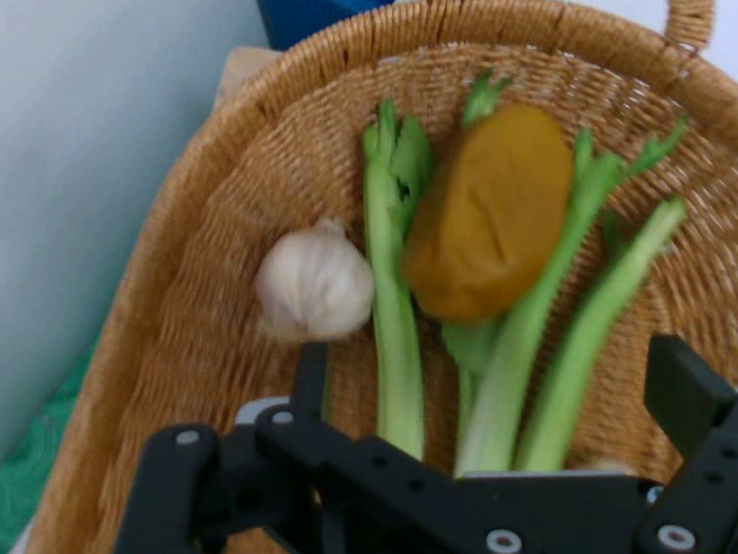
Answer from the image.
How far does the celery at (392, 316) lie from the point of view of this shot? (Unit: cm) 31.0 cm
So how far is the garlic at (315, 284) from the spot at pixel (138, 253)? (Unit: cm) 6.9 cm
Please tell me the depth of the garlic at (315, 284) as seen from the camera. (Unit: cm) 29.4 cm
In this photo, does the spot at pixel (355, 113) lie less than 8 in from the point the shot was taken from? nope
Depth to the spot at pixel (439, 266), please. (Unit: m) 0.275 m
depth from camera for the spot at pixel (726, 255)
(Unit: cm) 30.9 cm
